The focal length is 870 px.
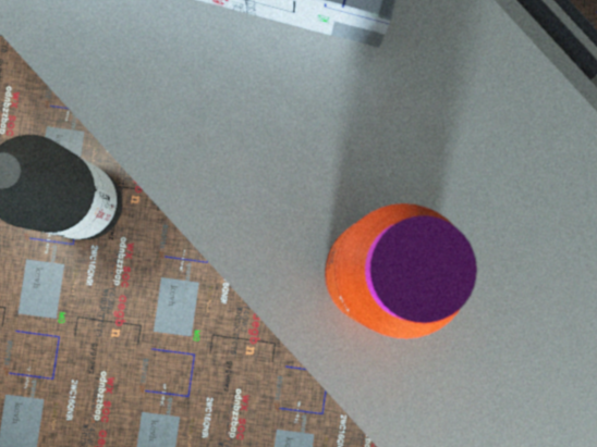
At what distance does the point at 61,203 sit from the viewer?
2.615ft

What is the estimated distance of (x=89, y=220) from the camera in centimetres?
91.0

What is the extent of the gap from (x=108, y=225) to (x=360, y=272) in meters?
0.79

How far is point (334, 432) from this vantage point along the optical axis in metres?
1.03

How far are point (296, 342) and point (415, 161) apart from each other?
0.294 feet

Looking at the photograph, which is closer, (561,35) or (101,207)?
(561,35)

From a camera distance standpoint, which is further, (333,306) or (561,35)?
(561,35)

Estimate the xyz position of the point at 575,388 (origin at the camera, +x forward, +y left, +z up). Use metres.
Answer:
(0.355, -0.115, -0.068)

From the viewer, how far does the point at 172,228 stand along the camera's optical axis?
3.411 feet

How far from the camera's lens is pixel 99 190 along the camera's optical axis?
0.91m

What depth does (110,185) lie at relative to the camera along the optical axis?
3.213 feet

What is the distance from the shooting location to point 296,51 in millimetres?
361

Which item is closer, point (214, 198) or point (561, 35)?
point (214, 198)

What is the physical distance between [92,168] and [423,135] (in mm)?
609

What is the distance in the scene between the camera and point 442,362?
1.162 ft

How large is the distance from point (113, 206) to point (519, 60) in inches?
27.40

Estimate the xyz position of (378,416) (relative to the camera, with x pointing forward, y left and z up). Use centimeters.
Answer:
(35.2, -3.3, -7.9)
